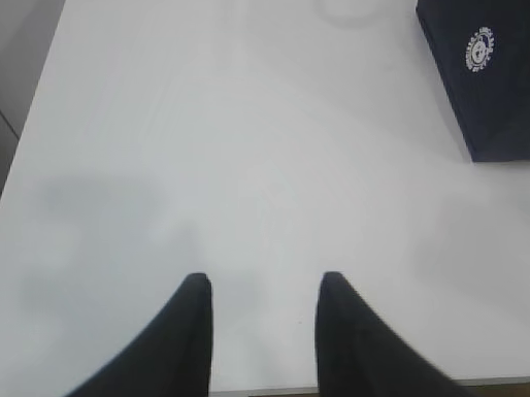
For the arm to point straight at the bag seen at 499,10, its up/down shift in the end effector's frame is 53 millimetres up.
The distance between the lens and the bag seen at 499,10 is 378 millimetres.
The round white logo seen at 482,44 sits 364 millimetres from the gripper's fingertips.
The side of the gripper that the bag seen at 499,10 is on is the right.
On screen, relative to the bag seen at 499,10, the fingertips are lower.
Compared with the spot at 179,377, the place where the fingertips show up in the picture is higher.
